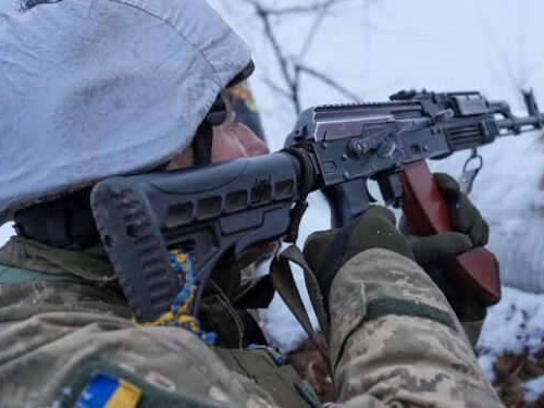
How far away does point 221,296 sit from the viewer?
116cm

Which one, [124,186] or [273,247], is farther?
[273,247]

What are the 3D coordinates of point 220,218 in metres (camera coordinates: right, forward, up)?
(-0.09, 1.09, -0.02)

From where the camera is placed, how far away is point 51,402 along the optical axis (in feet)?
2.49

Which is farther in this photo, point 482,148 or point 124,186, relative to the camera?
point 482,148

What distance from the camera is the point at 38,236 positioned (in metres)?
1.08

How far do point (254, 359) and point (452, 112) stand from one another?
1282mm

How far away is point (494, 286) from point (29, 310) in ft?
4.38

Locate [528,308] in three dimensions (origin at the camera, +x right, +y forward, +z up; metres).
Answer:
(1.10, 2.60, -0.45)

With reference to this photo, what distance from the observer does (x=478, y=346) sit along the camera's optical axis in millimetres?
2591

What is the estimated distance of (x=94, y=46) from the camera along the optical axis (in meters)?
1.03

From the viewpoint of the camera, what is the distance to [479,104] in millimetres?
2306

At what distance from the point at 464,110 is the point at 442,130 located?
0.66 ft

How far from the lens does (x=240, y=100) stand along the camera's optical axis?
3.35 metres

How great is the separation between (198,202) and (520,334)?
198 centimetres

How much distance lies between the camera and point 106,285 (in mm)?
1026

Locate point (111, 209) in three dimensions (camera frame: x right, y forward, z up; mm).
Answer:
(-222, 877, -8)

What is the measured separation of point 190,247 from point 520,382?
1.83 metres

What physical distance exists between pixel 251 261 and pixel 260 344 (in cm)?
22

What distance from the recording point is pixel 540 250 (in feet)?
8.63

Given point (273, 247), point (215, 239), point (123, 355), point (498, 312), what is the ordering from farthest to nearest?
point (498, 312), point (273, 247), point (215, 239), point (123, 355)

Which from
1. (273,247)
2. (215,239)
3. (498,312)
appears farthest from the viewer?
(498,312)

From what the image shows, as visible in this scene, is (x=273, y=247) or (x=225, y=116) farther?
(x=273, y=247)
